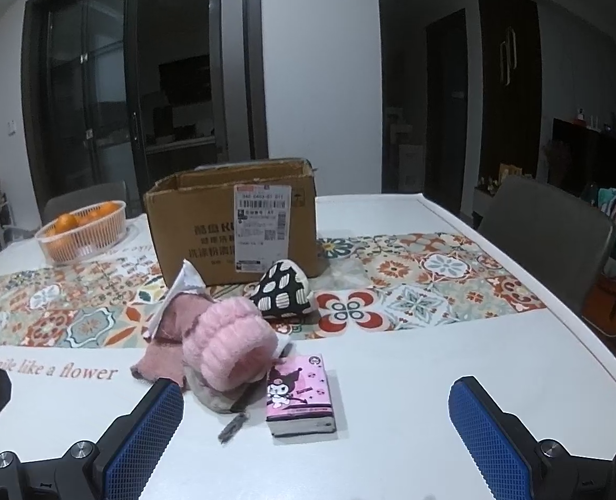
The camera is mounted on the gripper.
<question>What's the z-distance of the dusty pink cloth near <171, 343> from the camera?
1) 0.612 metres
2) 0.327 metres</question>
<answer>2)</answer>
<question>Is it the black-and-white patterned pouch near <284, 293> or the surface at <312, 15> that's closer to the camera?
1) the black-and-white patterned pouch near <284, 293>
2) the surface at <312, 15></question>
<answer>1)</answer>
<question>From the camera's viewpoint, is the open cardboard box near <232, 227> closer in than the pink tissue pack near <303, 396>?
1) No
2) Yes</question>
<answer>1)</answer>
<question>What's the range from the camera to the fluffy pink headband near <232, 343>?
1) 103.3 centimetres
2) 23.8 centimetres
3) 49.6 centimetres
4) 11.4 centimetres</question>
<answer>2)</answer>
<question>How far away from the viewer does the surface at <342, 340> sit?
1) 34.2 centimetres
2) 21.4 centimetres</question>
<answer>1)</answer>
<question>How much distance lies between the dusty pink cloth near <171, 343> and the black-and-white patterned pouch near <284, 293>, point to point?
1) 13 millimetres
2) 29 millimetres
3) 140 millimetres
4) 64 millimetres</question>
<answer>3)</answer>
